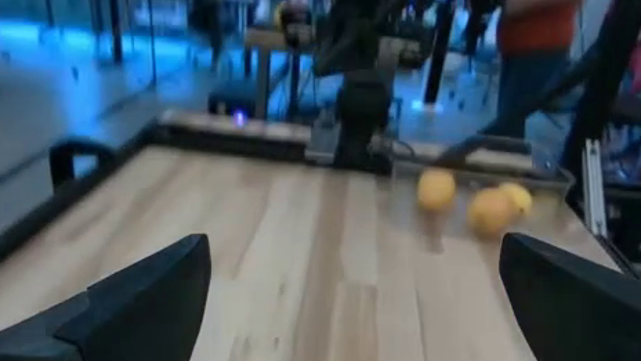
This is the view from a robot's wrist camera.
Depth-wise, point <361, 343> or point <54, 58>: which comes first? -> point <361, 343>
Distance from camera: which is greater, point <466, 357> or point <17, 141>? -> point <17, 141>
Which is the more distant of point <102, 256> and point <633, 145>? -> point <633, 145>
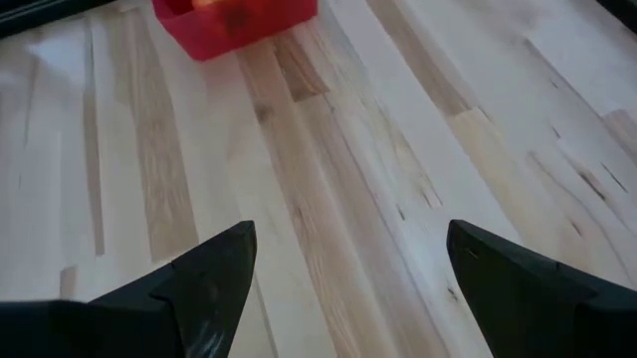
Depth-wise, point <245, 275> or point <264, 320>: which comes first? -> point <245, 275>
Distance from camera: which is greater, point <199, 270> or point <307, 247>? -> point <307, 247>
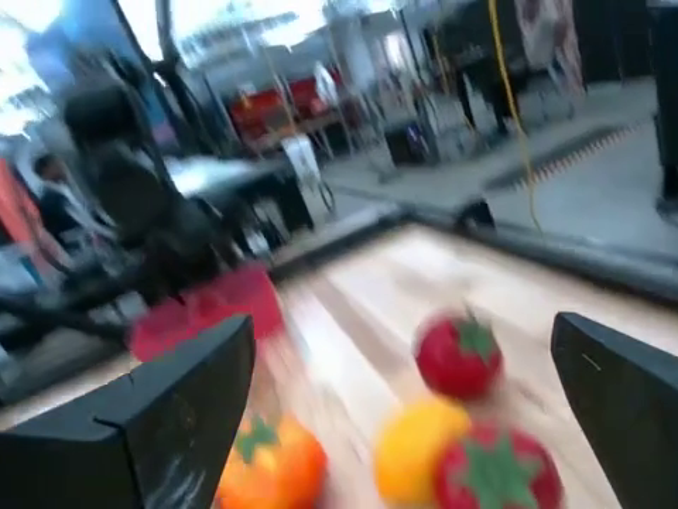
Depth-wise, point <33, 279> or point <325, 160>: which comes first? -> point <33, 279>
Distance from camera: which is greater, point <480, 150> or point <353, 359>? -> point <480, 150>
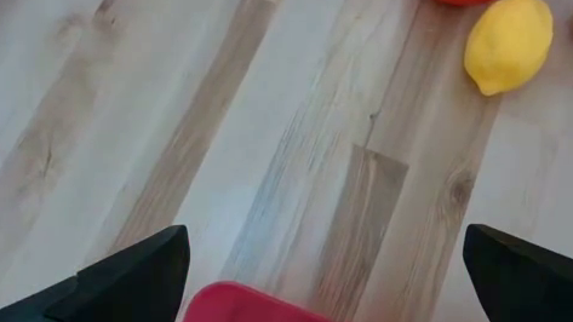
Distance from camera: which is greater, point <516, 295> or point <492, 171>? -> point <492, 171>
